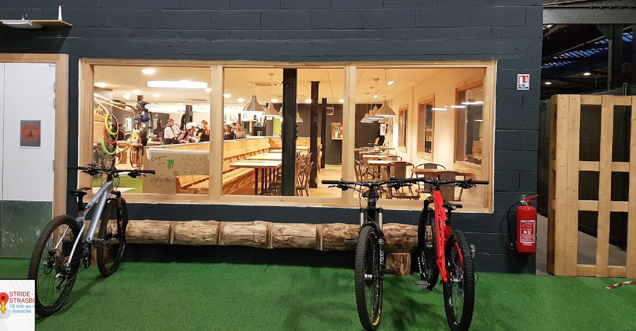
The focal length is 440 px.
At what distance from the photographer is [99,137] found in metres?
5.54

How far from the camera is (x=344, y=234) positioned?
13.6 ft

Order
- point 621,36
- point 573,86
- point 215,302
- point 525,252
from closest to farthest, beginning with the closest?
1. point 215,302
2. point 525,252
3. point 621,36
4. point 573,86

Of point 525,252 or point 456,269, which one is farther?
point 525,252

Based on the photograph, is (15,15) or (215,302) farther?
(15,15)

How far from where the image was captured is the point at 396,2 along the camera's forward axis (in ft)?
14.2

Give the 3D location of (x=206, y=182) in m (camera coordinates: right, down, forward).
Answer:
(-1.21, 0.19, 4.74)

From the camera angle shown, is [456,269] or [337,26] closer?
[456,269]

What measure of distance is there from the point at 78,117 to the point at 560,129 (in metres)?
4.82

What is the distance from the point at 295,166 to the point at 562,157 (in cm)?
295

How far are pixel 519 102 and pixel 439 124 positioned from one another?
4.35 metres

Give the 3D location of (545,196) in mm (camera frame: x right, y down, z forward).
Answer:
(3905, 531, 7473)

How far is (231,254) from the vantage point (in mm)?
4531

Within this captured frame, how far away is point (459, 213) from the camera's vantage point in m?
4.36

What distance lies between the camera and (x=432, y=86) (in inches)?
343

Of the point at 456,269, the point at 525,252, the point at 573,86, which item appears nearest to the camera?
the point at 456,269

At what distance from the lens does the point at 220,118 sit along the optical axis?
4566 mm

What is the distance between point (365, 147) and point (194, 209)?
10.5 meters

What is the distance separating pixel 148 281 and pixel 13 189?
1.90 metres

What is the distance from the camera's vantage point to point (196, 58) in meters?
4.48

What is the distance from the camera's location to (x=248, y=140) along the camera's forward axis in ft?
32.6

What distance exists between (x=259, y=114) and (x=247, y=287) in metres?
7.09

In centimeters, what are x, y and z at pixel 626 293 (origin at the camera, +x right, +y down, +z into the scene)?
(270, 112, 381)
